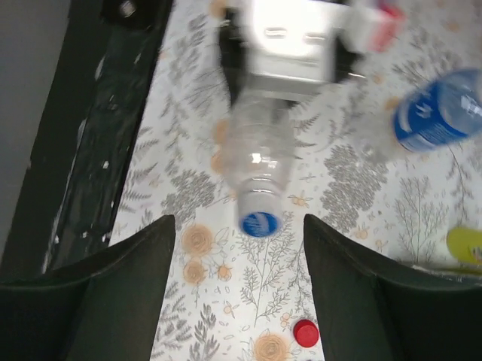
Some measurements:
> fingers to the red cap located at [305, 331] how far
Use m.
approx. 0.293 m
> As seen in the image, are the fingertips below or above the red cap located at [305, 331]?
above
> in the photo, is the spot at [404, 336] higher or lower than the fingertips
lower
